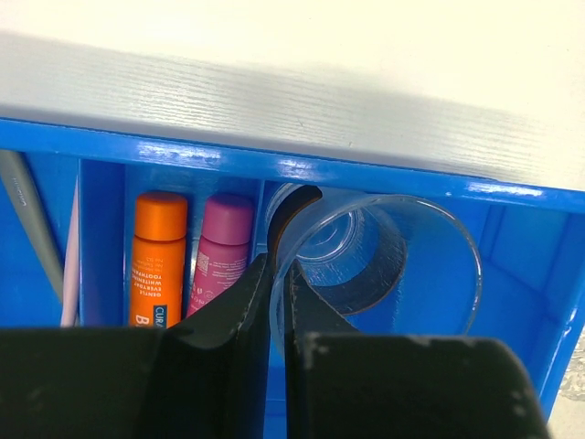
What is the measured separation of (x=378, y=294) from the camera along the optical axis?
19.3cm

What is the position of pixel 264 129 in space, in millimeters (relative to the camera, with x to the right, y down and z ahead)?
(-16, -58, 222)

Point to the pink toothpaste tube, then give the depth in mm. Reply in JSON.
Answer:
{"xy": [220, 257], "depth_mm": 205}

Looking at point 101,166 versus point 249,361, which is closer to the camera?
point 249,361

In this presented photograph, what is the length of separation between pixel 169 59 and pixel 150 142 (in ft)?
0.308

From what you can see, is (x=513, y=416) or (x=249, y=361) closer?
(x=513, y=416)

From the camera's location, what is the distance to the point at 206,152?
0.464 feet

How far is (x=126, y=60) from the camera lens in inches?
8.03

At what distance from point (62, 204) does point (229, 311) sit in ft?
0.596

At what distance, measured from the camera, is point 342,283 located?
211 millimetres

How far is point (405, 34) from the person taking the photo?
0.713 ft

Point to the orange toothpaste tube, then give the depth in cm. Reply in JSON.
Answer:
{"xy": [157, 261], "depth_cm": 20.3}

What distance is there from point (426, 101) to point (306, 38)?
0.085 meters

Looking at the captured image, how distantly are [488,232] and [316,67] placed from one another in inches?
6.35

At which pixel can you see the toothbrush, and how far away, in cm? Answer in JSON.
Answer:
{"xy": [25, 206], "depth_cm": 20.6}

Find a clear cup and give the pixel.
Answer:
[392,261]

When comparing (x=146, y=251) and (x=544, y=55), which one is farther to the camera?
(x=544, y=55)

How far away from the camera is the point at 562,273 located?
0.188 metres

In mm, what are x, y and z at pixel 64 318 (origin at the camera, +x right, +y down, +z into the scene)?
(-126, 53, 198)

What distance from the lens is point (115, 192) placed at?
0.204 meters

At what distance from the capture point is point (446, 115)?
233 mm
